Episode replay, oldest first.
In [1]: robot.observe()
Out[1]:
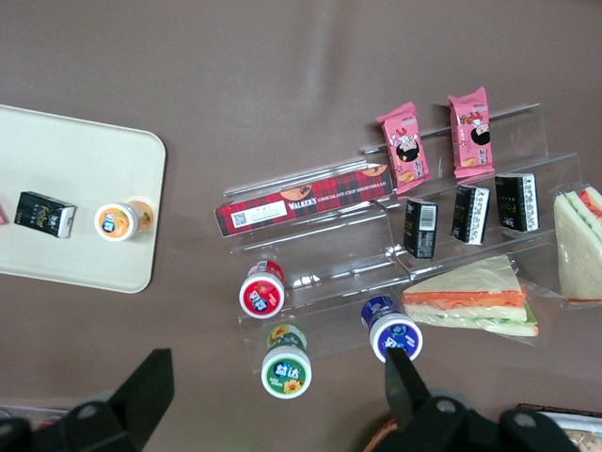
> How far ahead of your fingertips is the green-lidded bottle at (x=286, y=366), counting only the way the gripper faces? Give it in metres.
0.22 m.
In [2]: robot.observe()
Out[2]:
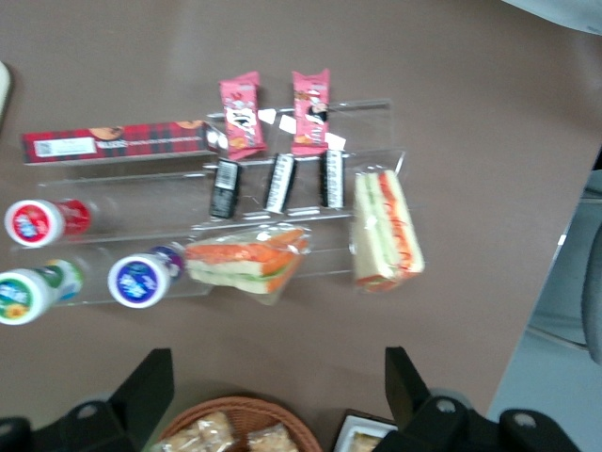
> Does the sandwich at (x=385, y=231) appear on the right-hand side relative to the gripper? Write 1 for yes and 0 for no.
1
